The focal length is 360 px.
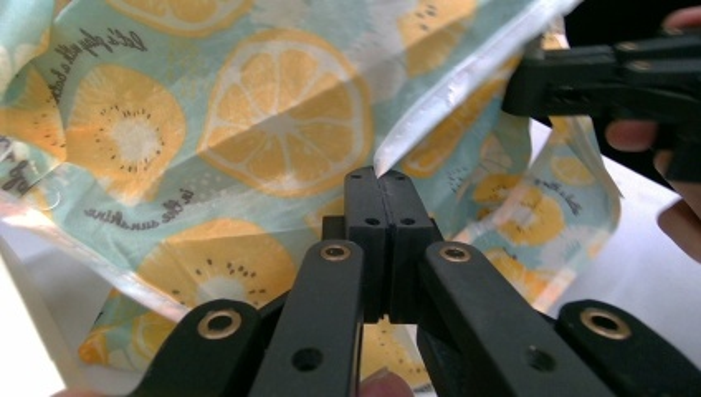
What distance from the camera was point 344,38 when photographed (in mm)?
130

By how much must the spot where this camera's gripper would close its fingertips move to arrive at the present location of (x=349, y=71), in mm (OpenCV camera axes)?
(-10, -53, 16)

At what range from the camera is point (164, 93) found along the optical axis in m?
0.130

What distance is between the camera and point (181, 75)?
129 mm

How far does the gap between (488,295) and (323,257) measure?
0.106 ft

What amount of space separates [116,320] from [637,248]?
0.343 meters

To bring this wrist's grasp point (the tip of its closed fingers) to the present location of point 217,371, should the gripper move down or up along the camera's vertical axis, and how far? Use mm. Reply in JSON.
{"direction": "down", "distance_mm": 17}

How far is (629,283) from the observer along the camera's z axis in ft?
0.815

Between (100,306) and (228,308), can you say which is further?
(100,306)

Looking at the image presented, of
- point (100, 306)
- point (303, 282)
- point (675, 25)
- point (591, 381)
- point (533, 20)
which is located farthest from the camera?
point (100, 306)

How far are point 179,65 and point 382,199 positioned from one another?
91 millimetres

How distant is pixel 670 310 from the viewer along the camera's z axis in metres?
0.236

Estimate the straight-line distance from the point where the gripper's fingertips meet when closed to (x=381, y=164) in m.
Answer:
0.022

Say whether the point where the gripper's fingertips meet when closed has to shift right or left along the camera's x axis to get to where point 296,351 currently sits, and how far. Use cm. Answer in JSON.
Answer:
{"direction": "left", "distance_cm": 1.7}

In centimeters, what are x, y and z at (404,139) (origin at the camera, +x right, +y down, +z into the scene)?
(1.8, -2.0, 12.2)

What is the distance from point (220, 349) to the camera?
2.18 inches

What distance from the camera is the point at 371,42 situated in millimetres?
129

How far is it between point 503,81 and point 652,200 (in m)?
0.250

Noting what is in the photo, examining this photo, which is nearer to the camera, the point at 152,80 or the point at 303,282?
the point at 303,282

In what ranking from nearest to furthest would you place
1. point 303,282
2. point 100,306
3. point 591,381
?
1. point 591,381
2. point 303,282
3. point 100,306

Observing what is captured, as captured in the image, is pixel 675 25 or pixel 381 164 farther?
pixel 675 25

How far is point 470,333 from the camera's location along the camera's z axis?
2.26 inches

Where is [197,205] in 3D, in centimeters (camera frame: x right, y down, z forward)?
(-5.3, 0.3, 12.5)

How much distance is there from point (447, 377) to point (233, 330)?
39 mm

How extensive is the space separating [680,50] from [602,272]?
16.4 centimetres

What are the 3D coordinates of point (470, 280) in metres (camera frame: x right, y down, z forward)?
(0.022, 0.015, 0.067)

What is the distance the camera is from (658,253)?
0.265 metres
